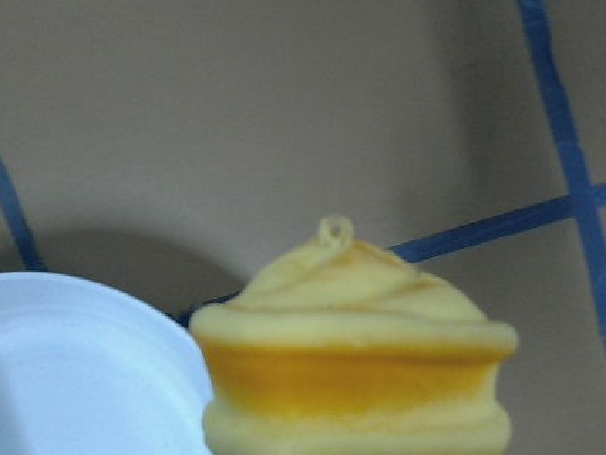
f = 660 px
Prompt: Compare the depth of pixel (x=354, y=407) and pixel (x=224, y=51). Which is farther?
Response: My answer is pixel (x=224, y=51).

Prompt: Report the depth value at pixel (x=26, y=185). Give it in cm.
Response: The depth is 30.4 centimeters.

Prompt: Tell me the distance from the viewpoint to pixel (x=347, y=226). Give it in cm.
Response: It's 27.7 centimeters away.

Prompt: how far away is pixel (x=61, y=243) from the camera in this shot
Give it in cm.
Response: 30.7 centimeters or so.

